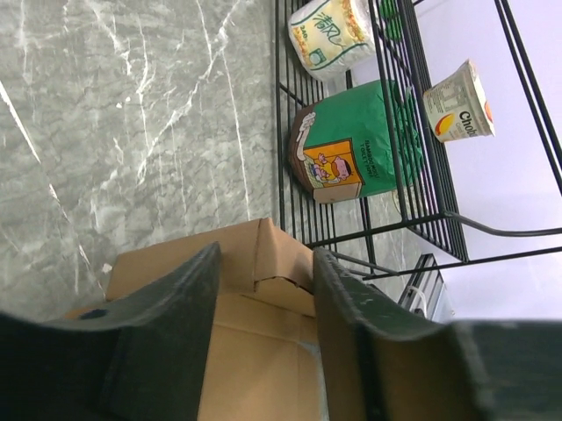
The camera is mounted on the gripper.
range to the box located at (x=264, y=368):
0.301m.
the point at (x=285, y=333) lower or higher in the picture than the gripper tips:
Lower.
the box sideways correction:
0.007m left.
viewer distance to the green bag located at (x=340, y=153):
0.342m.
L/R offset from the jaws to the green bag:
0.064m right.
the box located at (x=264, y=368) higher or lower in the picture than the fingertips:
Lower.
